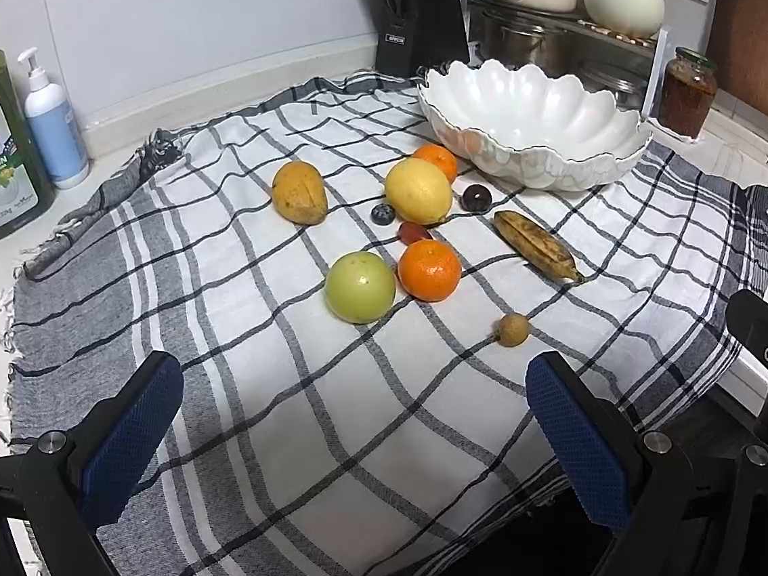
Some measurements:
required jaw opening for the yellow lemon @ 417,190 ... 0.053 m
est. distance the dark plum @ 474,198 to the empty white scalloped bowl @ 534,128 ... 0.222 m
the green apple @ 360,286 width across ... 0.048 m
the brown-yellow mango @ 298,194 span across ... 0.049 m
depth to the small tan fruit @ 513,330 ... 0.261 m
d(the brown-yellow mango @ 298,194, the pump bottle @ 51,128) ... 0.328 m
